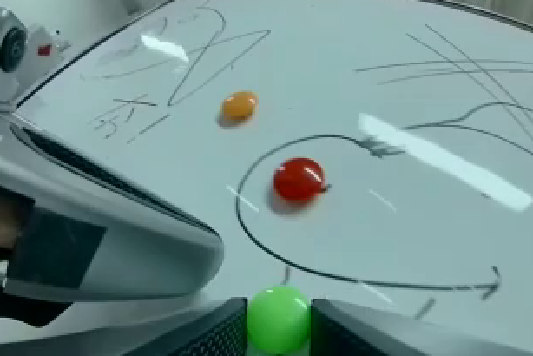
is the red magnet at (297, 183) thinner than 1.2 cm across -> No.
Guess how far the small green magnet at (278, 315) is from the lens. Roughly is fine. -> 10 cm.
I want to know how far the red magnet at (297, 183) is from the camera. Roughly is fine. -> 14 cm.
